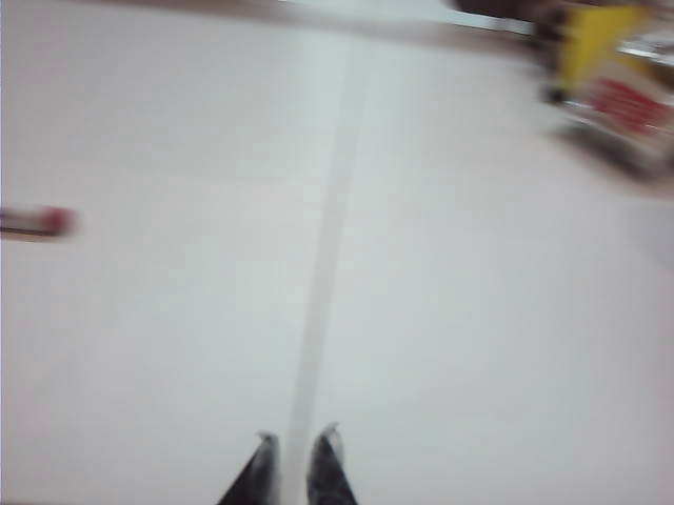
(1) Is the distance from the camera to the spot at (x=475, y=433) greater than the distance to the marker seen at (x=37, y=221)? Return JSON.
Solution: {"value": false}
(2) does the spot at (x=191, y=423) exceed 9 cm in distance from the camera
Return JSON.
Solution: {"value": true}
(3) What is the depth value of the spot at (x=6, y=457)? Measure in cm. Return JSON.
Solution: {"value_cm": 18.6}
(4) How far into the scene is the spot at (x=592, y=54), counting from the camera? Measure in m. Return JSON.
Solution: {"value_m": 0.521}
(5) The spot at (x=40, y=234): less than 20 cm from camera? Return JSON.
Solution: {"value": false}
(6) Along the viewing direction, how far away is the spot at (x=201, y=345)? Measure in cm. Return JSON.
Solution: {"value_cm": 23.8}
